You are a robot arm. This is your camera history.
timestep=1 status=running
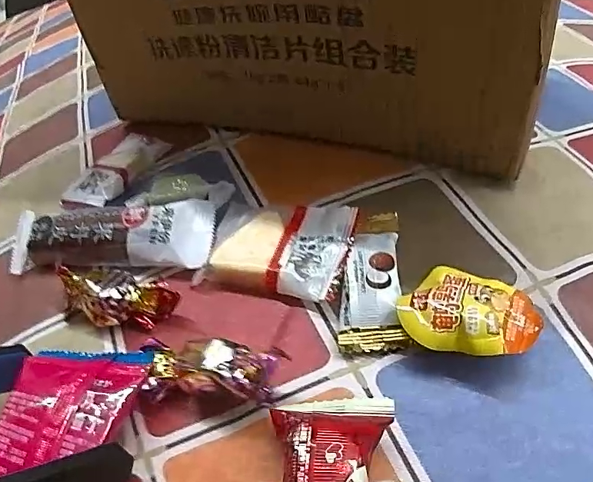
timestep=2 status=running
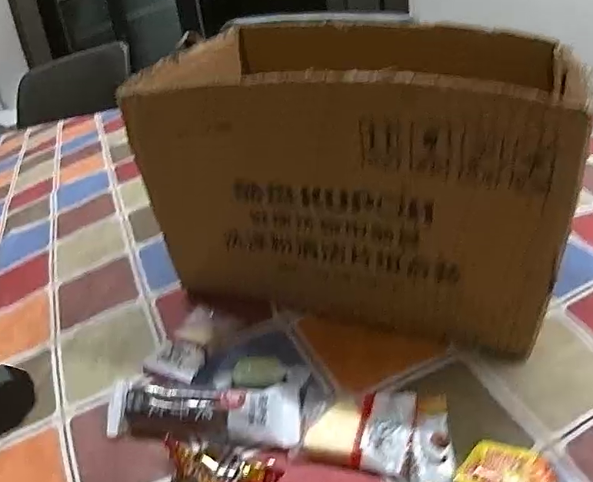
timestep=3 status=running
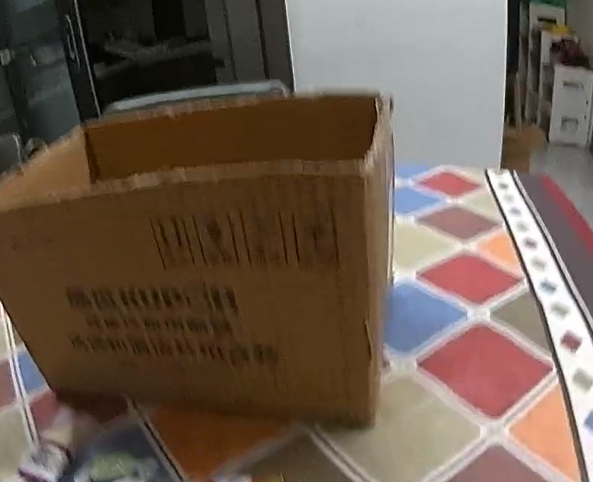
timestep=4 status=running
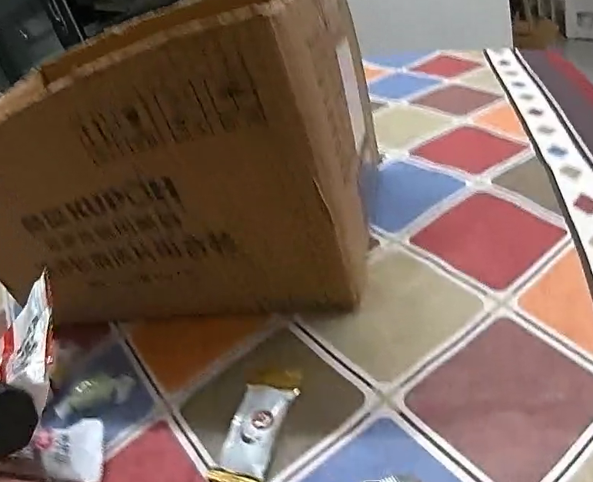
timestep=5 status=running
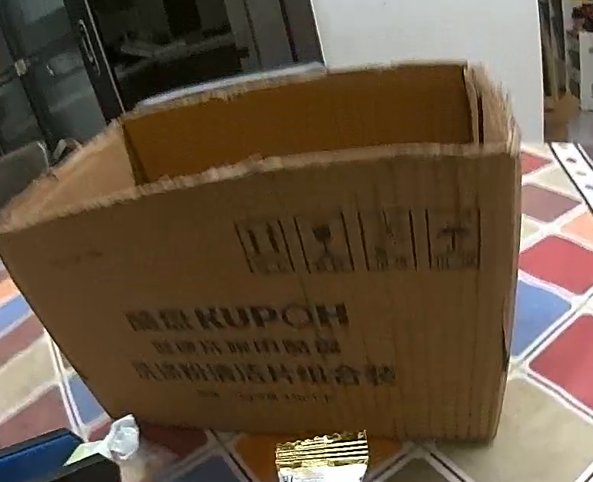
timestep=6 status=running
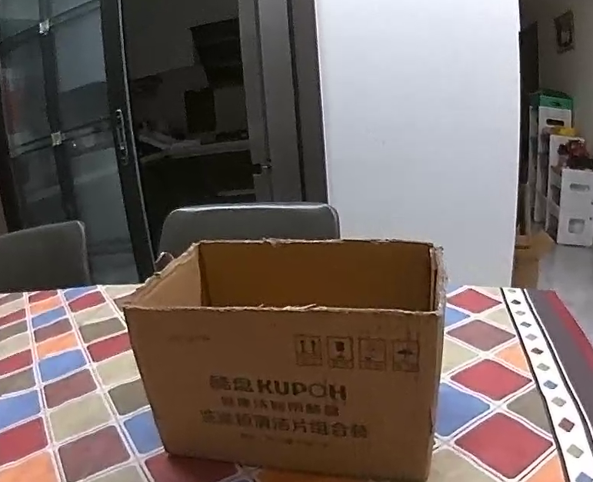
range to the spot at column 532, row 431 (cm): 36.4
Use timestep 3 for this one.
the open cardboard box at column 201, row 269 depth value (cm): 21.1
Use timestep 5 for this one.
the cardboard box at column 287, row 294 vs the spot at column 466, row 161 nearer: spot at column 466, row 161
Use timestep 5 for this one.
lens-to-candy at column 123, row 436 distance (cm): 14.6
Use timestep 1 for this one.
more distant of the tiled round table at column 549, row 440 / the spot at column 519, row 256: spot at column 519, row 256
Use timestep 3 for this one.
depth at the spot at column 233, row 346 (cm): 23.4
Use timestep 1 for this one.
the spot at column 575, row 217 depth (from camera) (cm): 18.2
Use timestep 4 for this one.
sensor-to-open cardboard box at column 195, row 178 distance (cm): 19.4
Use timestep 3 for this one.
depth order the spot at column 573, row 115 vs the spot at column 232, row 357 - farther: spot at column 573, row 115
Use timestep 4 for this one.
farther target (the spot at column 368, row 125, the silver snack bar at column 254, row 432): spot at column 368, row 125
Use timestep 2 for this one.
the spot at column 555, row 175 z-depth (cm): 17.2
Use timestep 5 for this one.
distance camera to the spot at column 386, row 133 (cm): 27.9
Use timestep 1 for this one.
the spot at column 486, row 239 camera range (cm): 17.9
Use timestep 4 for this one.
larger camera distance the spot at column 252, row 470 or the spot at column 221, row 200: spot at column 221, row 200
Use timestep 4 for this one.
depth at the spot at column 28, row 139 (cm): 19.1
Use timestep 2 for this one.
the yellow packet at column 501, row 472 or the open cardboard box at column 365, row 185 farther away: open cardboard box
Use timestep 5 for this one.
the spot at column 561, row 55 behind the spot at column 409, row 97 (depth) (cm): 284.4
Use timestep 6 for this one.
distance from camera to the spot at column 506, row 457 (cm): 33.8
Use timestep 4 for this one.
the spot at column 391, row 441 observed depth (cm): 17.3
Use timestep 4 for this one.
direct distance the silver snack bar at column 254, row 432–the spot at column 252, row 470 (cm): 1.7
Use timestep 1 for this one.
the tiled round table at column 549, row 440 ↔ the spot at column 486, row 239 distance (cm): 8.3
